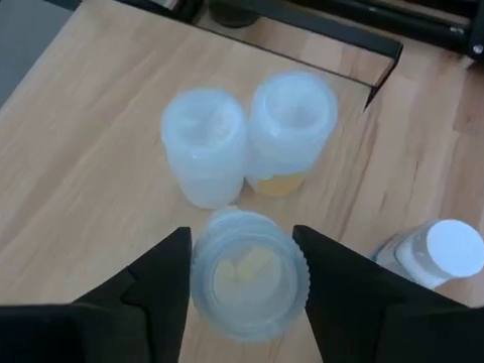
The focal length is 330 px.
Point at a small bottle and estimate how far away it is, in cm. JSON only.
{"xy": [436, 253], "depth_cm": 21.6}
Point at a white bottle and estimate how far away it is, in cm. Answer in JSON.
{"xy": [203, 117], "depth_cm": 11.5}
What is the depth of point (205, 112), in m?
0.12
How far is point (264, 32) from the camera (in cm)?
38.7
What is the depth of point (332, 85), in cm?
18.6
